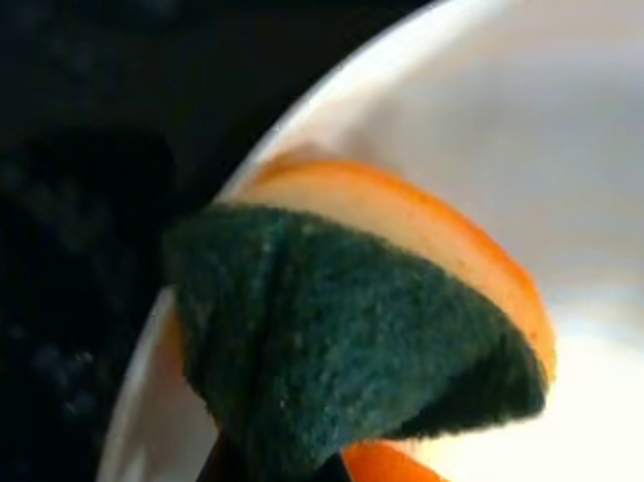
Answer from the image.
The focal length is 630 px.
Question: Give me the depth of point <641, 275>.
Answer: 131 mm

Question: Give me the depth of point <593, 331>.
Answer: 128 mm

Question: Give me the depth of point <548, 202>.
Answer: 122 mm

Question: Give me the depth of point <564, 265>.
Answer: 124 mm

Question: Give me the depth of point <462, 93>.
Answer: 113 mm

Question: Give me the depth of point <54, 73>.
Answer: 96 mm

